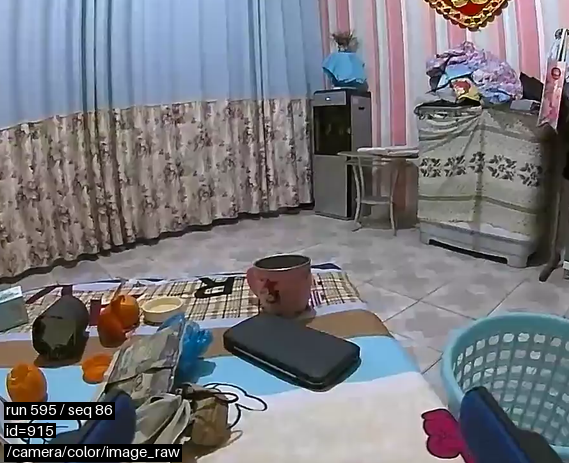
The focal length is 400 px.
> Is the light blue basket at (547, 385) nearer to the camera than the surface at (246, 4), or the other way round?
The light blue basket at (547, 385).
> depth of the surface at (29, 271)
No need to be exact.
7 feet.
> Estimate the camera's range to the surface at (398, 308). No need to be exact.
5 feet.
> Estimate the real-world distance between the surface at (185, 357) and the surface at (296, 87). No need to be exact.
10 feet.
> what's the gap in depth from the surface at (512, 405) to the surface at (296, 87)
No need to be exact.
9 feet.
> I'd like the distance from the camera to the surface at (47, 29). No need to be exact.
6 feet.
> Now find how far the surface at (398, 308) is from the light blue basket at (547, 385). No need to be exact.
4 feet.
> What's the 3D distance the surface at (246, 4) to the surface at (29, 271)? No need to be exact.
8 feet.
